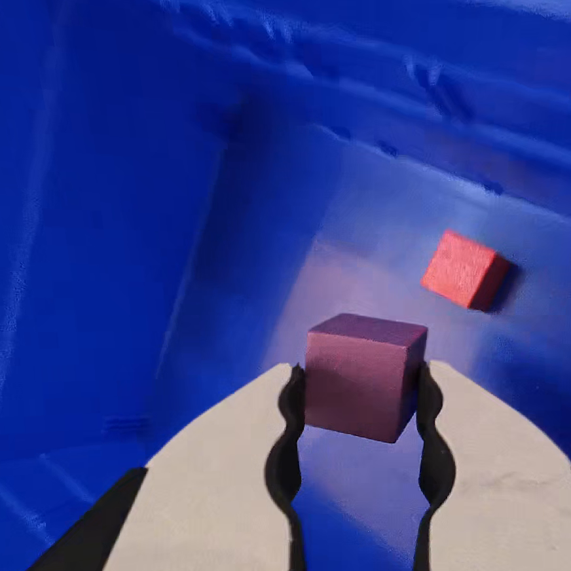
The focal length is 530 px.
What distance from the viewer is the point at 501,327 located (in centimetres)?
18.7

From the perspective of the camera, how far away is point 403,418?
0.124 m

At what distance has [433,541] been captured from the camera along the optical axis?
0.068 metres

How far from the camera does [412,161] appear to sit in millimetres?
217

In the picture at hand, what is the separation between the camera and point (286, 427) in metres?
0.100

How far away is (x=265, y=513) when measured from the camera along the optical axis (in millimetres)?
77

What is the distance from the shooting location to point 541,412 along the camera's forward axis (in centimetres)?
17.3

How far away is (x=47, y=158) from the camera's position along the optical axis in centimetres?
22.6

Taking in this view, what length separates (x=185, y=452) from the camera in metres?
0.094
